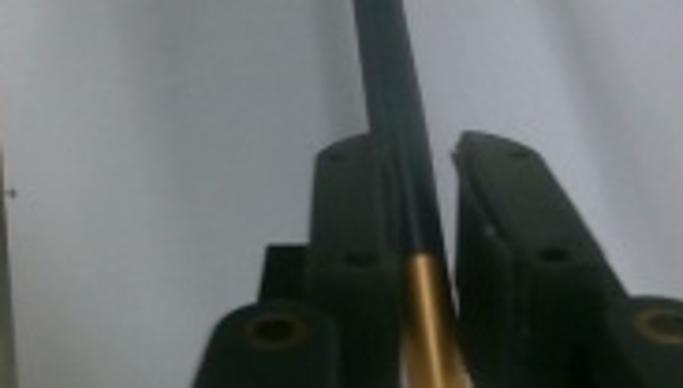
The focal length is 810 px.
The distance from the camera to pixel (87, 195) is 0.193 m.
Looking at pixel (1, 341) and pixel (677, 46), what sits nearer the lens is pixel (677, 46).
The distance between the lens and pixel (95, 251) is 0.191 m.
In the real scene, pixel (102, 16) and pixel (1, 341) are separated by 0.227 m, point to point.
Measured point to point, pixel (259, 80) and pixel (677, 46) are 0.092 m apart.
Looking through the camera, pixel (259, 80) is about 0.187 m away.
The camera sees pixel (255, 24) at a depth of 0.188 m.
From the viewpoint of this photo, pixel (102, 16) is 0.195 m away.
